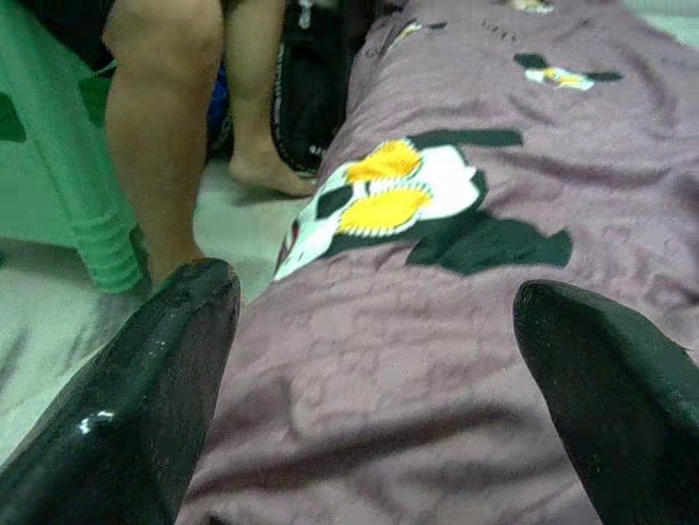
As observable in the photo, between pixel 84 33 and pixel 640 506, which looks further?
pixel 84 33

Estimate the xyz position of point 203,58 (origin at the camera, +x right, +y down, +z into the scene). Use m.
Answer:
(-0.164, -0.225, 0.494)

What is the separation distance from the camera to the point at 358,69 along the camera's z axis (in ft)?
3.59

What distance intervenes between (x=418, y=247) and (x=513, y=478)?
144mm

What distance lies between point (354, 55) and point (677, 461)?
1172mm

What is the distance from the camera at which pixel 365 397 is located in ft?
0.51

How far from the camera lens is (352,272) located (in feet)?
0.80

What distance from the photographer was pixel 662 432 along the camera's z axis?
0.191 ft

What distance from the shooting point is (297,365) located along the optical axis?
17.2 centimetres

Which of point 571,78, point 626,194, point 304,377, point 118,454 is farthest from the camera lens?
point 571,78

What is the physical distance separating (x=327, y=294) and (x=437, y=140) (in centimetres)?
21.6

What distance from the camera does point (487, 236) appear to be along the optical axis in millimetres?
271

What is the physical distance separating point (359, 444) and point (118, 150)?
522 mm

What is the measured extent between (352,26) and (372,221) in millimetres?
909

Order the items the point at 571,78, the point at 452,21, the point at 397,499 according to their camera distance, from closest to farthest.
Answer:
the point at 397,499 < the point at 571,78 < the point at 452,21

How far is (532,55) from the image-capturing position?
0.65 meters

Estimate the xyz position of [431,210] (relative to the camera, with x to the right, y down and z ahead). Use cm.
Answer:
(5.2, -3.2, 28.5)

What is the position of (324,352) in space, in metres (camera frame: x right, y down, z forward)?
(-0.011, 0.036, 0.177)

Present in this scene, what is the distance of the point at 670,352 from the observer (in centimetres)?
6.5

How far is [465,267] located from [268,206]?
0.84 m

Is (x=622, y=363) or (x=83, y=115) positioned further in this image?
(x=83, y=115)

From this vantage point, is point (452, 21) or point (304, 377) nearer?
point (304, 377)

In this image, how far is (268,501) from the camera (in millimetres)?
153
